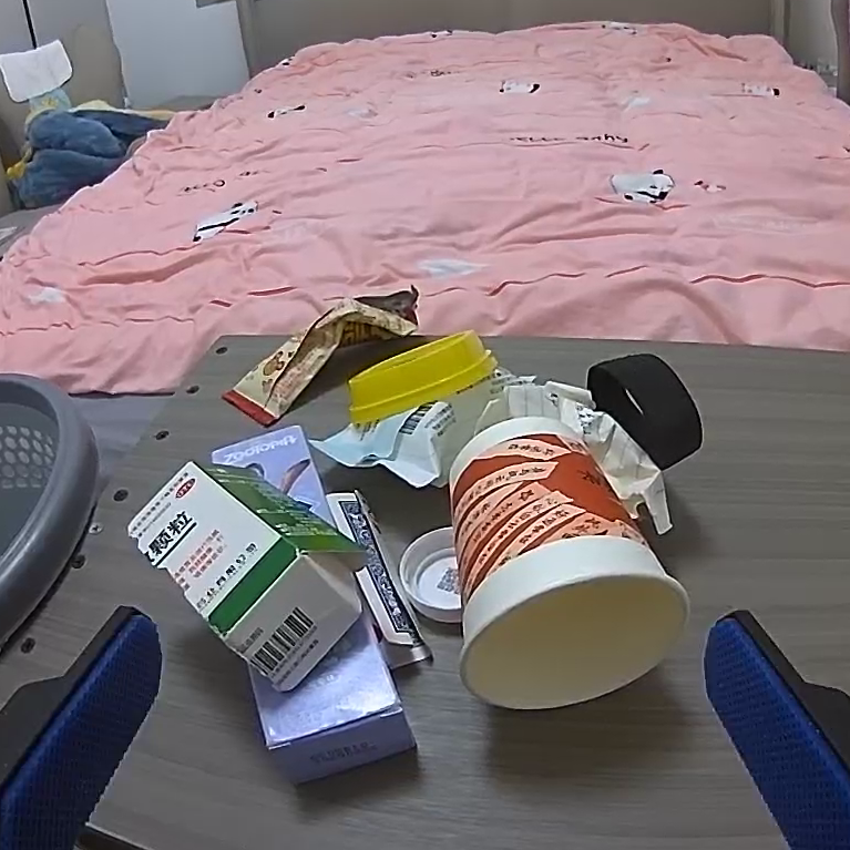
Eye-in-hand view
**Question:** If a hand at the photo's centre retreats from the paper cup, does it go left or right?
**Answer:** left

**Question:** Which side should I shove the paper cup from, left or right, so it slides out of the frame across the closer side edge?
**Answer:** left

